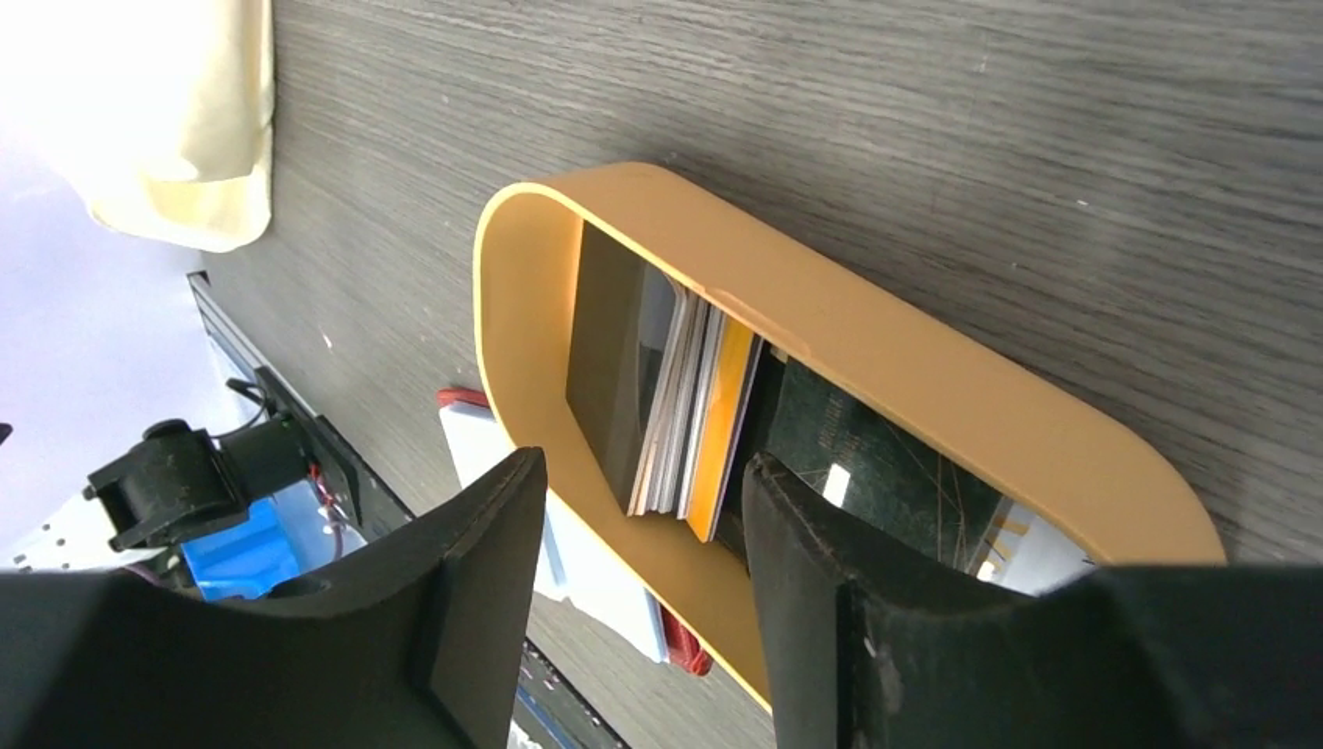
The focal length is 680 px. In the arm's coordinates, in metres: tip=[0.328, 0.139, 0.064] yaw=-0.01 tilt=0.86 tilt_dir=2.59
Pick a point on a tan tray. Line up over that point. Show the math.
Tan tray: pixel (1035, 443)
Where the gripper would land: (733, 412)
Error right in the picture: about 0.069 m
Error up in the picture: about 0.026 m (measured parallel to the ground, though from here the point appears below the landing spot)
Picture right, in the arm's axes = (cos(yaw), sin(yaw)) = (cos(-0.01), sin(-0.01)) = (1.000, -0.010)
Picture up, in the arm's axes = (-sin(yaw), cos(yaw)) = (0.010, 1.000)
Move = error right * picture right + error up * picture up = 0.069 * (1.000, -0.010) + 0.026 * (0.010, 1.000) = (0.069, 0.025) m
Goal = tip + move = (0.328, 0.139) + (0.069, 0.025) = (0.397, 0.164) m
Length of the move = sqrt(0.069^2 + 0.025^2) = 0.073 m
Lined up before the move (within 0.02 m)? 0.073 >= 0.02, so no
